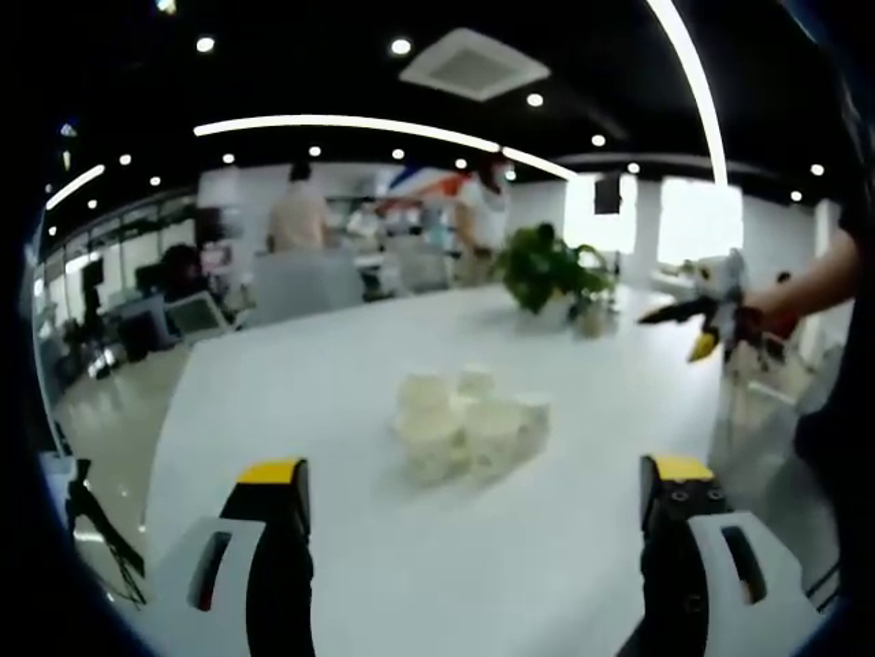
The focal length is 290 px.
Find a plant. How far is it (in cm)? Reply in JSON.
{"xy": [539, 267], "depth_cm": 77.6}
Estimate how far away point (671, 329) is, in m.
0.951
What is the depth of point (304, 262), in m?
0.990
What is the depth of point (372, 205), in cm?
456.7
